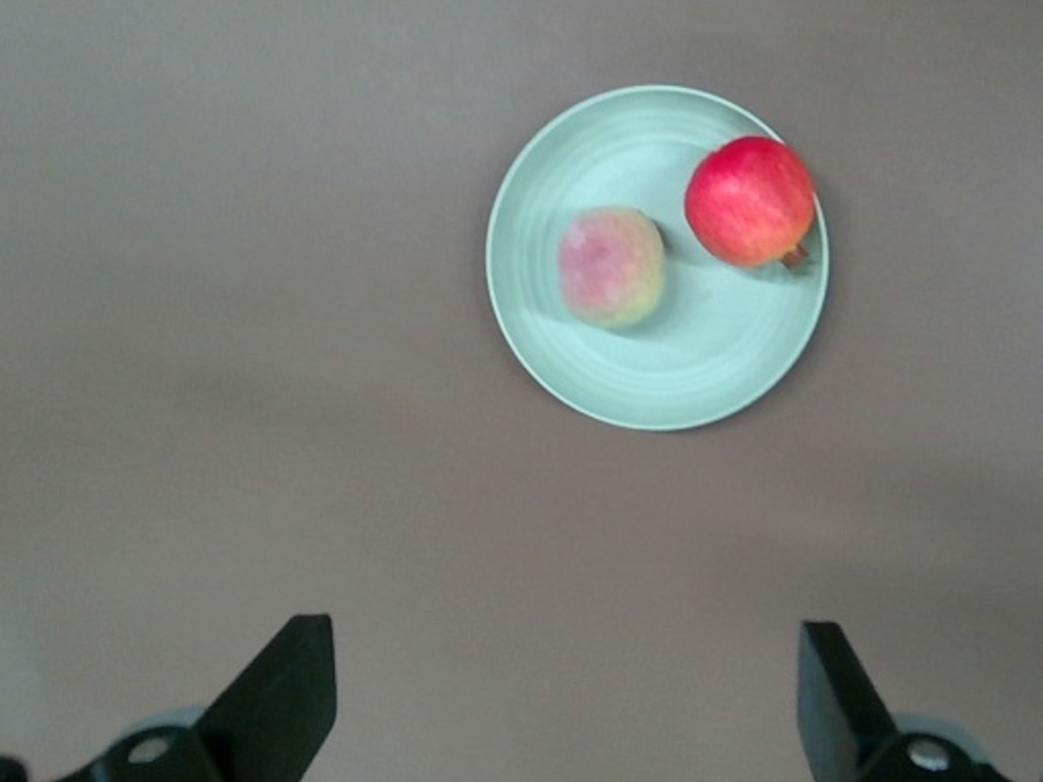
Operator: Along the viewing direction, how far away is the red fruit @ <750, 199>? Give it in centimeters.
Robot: 45.6 cm.
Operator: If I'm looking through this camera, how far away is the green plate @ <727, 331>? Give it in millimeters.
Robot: Somewhere near 539 mm.
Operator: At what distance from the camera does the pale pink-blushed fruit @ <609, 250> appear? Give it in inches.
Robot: About 19.1 in.
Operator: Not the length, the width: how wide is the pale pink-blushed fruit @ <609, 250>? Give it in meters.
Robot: Approximately 0.067 m.
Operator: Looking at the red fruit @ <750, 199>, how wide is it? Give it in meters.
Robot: Maybe 0.076 m.
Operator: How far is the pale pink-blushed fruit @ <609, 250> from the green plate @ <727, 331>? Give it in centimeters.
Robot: Roughly 10.7 cm in a straight line.
